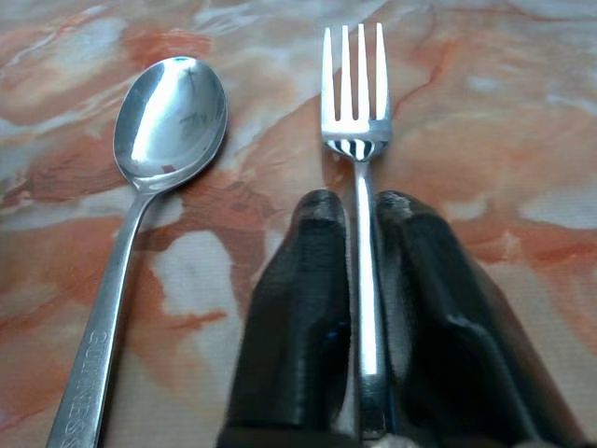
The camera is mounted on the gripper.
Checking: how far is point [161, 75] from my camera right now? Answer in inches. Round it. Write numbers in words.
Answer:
five inches
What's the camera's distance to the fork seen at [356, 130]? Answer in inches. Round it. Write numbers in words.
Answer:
five inches
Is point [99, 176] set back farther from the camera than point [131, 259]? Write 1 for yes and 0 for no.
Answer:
1
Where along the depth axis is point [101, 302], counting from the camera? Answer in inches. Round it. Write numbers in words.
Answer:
four inches
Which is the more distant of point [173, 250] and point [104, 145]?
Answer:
point [104, 145]
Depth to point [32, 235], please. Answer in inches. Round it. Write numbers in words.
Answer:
five inches
